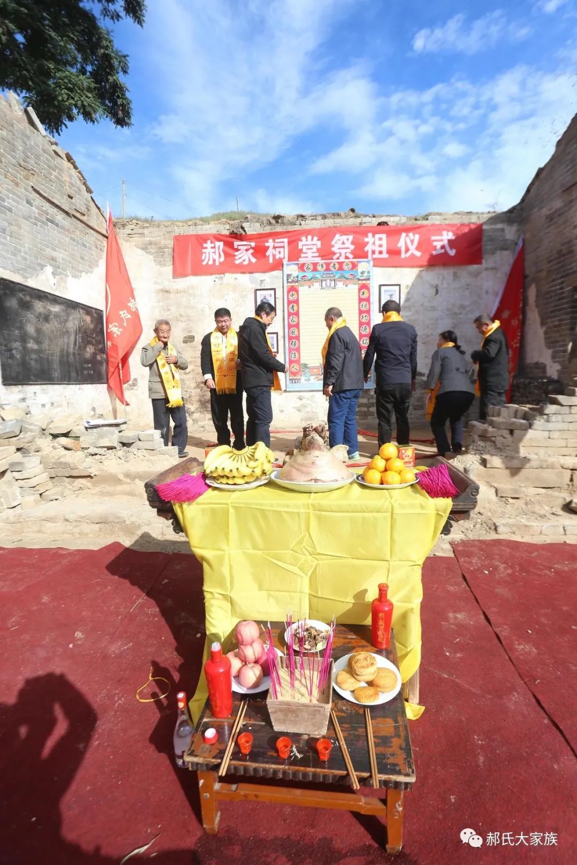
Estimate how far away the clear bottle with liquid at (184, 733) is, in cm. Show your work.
Opposite edges: (185, 693), (180, 767)
True span ≈ 31.9 cm
Span in pixels = √((185 - 180)² + (767 - 693)²) = 74 px
Focal length ≈ 400 px
Distance from the camera = focal length · true span / span in pixels = 400 · 31.9 / 74 = 172.4 cm
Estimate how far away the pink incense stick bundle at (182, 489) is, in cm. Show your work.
Opposite edges: (160, 498), (206, 481)
True span ≈ 25.4 cm
Span in pixels = √((206 - 160)² + (498 - 481)²) = 49 px
Distance from the camera = focal length · true span / span in pixels = 400 · 25.4 / 49 = 207.3 cm
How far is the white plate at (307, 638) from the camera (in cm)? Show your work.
Opposite edges: (283, 635), (329, 635)
True span ≈ 22.4 cm
Span in pixels = 329 - 283 = 46 px
Distance from the camera = focal length · true span / span in pixels = 400 · 22.4 / 46 = 194.8 cm
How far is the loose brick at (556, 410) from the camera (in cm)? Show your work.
Opposite edges: (543, 411), (573, 410)
True span ≈ 32.5 cm
Span in pixels = √((573 - 543)² + (411 - 410)²) = 30 px
Distance from the camera = focal length · true span / span in pixels = 400 · 32.5 / 30 = 433.3 cm
